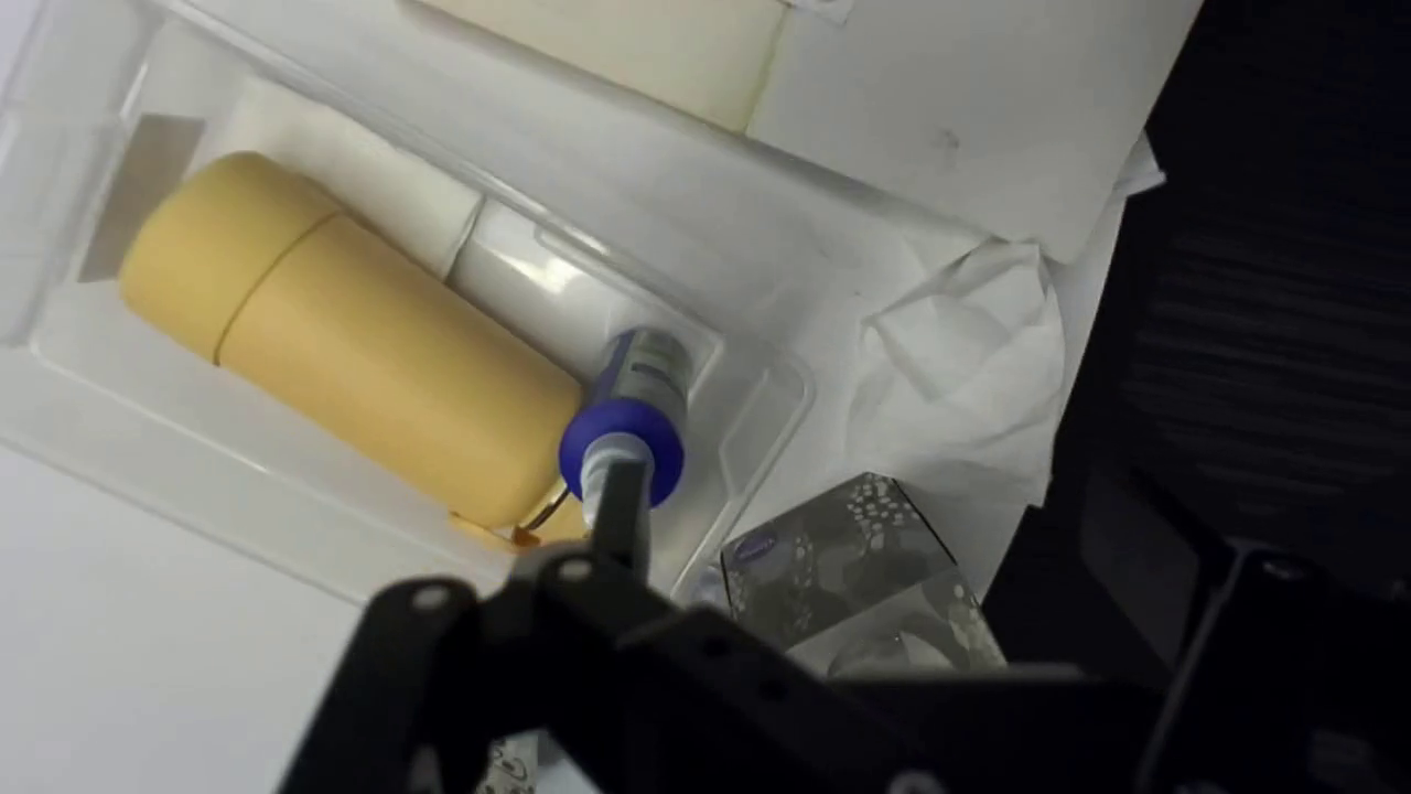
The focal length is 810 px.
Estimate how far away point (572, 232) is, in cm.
44.1
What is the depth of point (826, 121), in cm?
39.1
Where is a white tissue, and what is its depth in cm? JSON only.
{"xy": [952, 417], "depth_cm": 47.4}
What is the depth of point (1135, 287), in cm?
129.0
